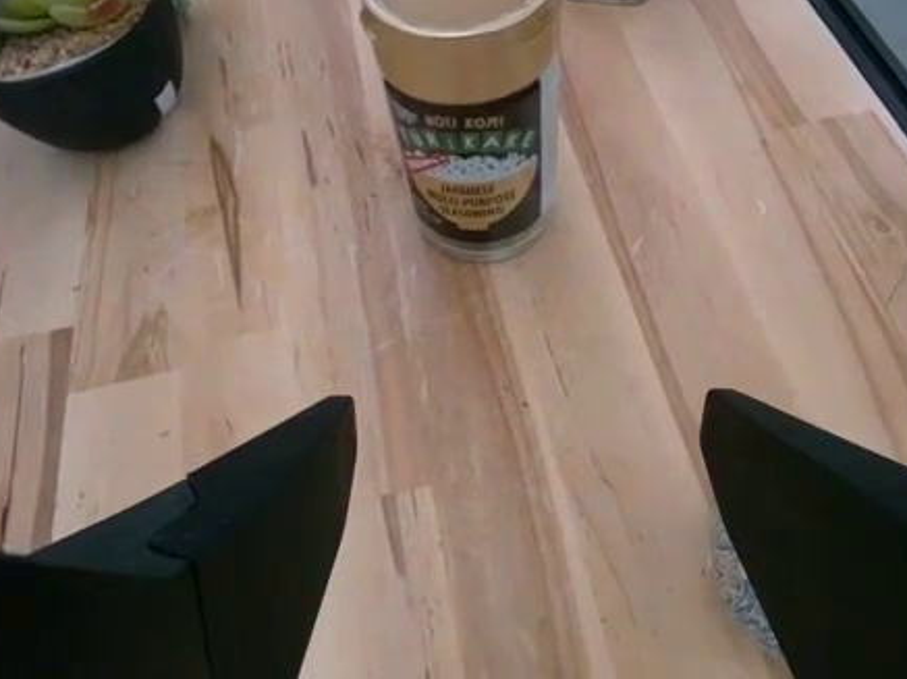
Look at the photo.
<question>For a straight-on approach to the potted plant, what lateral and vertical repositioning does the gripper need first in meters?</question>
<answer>0.182 metres to the left and 0.077 metres up, roughly.</answer>
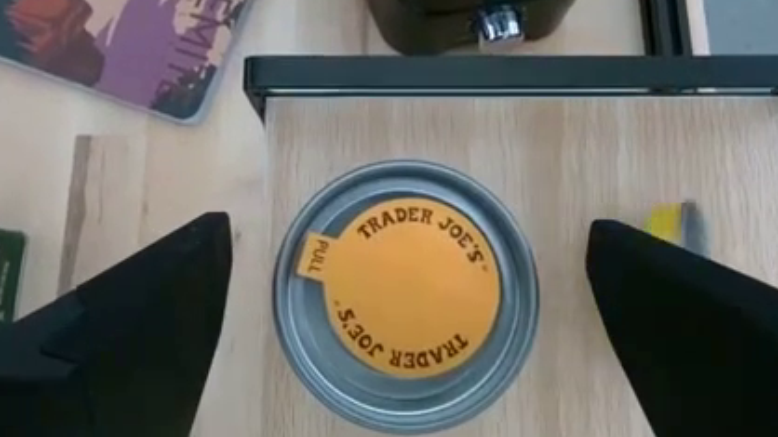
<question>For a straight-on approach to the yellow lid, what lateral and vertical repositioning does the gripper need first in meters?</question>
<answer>0.002 metres to the left and 0.005 metres down, roughly.</answer>
